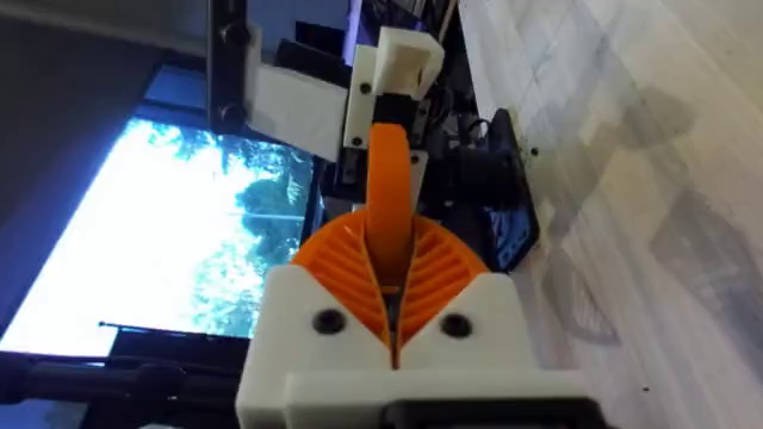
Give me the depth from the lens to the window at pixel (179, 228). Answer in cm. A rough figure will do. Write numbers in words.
two hundred seventy centimetres
